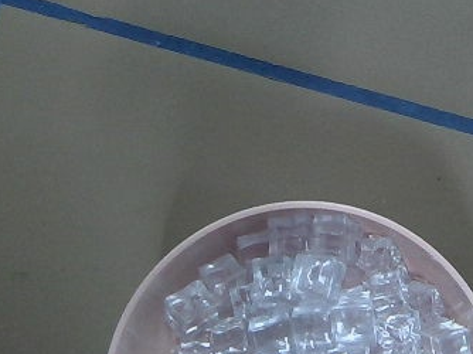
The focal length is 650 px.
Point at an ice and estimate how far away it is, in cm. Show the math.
Pixel: (317, 276)
Edge pixels: (292, 275), (341, 281)
Span in the image = sqrt((341 - 292)^2 + (281 - 275)^2) = 49 px
Physical span: about 2.7 cm
Distance = focal length * physical span / span in the image = 650 * 2.7 / 49 = 35.8 cm
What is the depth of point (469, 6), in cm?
42.8
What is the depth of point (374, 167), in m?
0.43
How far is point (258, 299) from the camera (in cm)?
36.3
